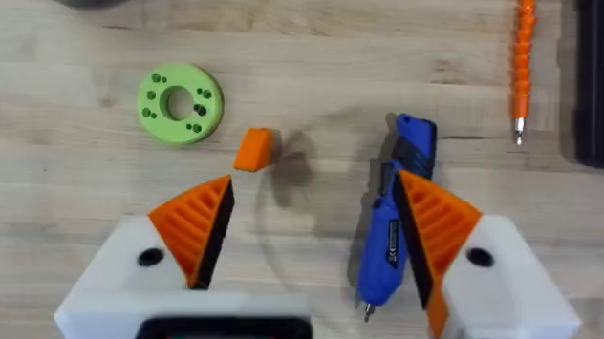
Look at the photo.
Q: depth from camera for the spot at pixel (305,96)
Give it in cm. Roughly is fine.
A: 39 cm
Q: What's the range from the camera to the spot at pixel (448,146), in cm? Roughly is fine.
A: 39 cm
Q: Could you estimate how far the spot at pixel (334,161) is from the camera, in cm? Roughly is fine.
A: 40 cm
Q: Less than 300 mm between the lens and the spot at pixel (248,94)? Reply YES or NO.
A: NO
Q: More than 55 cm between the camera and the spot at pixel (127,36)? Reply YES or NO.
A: NO
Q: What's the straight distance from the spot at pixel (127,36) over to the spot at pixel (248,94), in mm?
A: 150 mm
